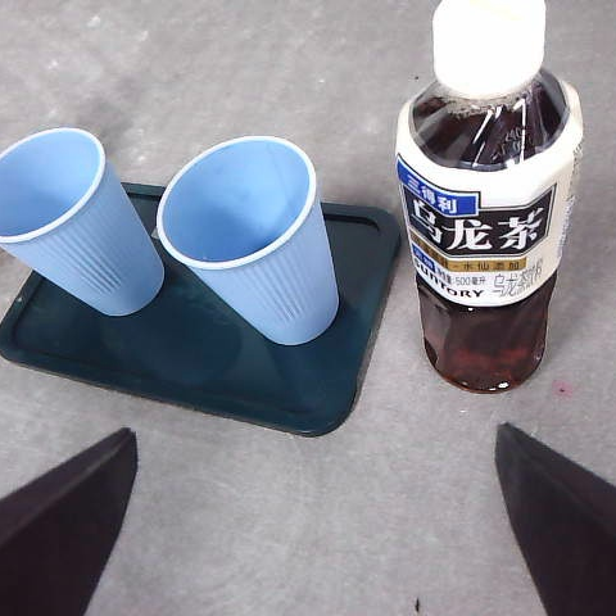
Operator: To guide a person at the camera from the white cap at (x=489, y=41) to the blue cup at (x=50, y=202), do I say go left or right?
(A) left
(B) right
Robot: A
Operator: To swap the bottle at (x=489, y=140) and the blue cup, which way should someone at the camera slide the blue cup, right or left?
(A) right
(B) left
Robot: A
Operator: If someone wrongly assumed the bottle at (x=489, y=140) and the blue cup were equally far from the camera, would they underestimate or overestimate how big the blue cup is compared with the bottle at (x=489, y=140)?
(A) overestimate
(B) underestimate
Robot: B
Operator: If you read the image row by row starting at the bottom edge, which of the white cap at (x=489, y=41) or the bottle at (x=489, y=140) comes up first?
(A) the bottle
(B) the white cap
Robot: A
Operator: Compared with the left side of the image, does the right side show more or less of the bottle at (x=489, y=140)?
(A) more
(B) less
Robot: A
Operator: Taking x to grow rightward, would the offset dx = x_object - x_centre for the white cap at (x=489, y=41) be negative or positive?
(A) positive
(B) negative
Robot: A
